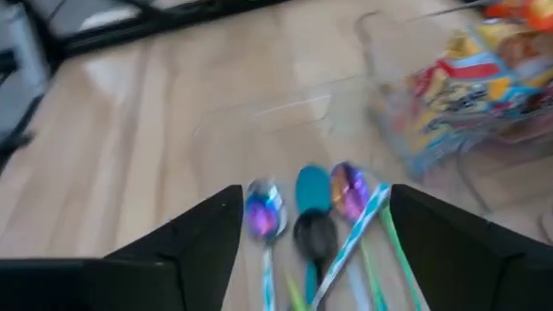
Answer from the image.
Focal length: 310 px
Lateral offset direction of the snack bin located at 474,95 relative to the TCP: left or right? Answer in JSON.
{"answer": "right"}
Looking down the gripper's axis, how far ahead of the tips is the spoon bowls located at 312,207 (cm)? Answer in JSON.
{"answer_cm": 15.7}
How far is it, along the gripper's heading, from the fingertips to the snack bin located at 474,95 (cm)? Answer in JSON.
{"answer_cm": 16.9}
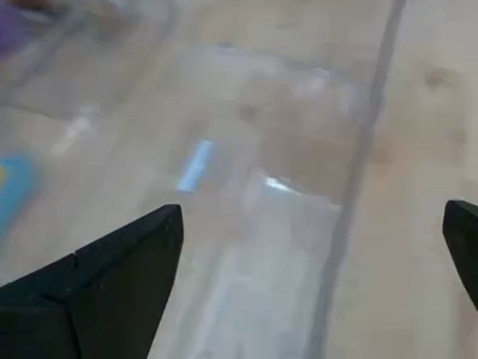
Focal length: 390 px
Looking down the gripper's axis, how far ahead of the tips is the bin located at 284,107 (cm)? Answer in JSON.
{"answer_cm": 17.8}
